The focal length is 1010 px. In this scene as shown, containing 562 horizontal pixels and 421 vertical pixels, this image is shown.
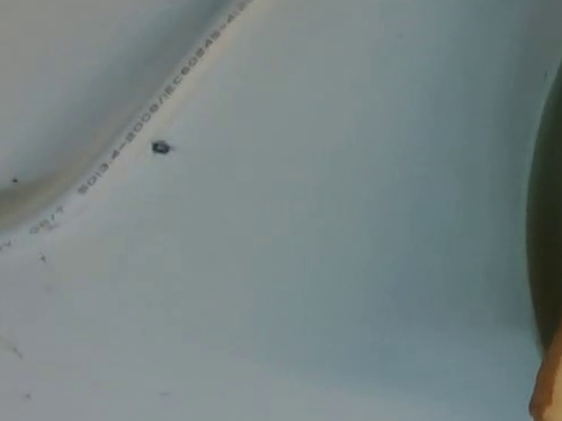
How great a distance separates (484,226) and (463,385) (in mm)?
39

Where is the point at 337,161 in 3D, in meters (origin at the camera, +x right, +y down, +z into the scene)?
(0.013, -0.012, 0.241)

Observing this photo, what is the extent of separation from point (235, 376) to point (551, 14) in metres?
0.114

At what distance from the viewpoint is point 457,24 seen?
0.235m

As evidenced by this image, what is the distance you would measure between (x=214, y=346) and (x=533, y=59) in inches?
4.00

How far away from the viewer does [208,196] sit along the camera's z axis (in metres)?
0.245

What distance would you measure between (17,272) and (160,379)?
41 mm

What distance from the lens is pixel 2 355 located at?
9.88 inches

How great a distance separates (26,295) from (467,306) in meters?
0.104

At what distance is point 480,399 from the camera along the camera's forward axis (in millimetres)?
238

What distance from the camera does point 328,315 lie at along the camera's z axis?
243mm

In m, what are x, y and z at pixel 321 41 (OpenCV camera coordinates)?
(0.009, -0.039, 0.239)

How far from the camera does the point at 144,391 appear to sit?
0.253 m

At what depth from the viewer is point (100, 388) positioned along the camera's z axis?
253 millimetres

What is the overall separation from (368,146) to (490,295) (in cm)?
4.6

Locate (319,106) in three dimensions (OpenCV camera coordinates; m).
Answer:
(0.009, -0.024, 0.240)

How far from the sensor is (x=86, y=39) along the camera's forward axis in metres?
0.239

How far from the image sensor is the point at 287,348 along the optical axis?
0.802 ft
